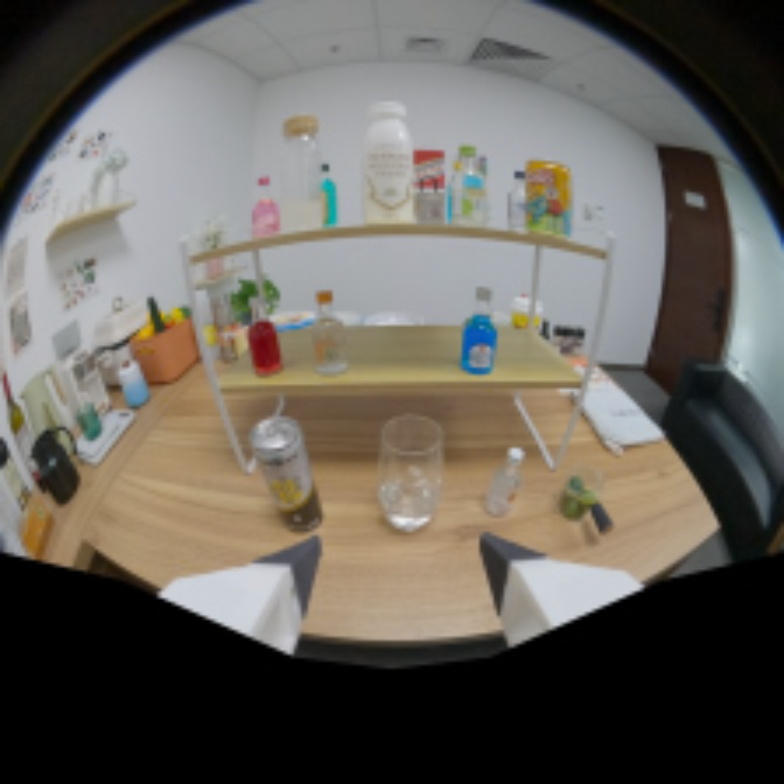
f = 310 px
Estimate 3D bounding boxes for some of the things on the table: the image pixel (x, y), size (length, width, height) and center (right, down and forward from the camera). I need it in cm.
metal shaker can: [278, 446]; [5.1, 4.9, 14.5]; [-11.2, 10.6, 32.0] cm
clear drinking glass: [411, 460]; [6.9, 6.7, 13.5]; [1.9, 10.1, 33.4] cm
clear drinking glass: [582, 488]; [6.5, 4.9, 5.7]; [25.0, 13.9, 33.8] cm

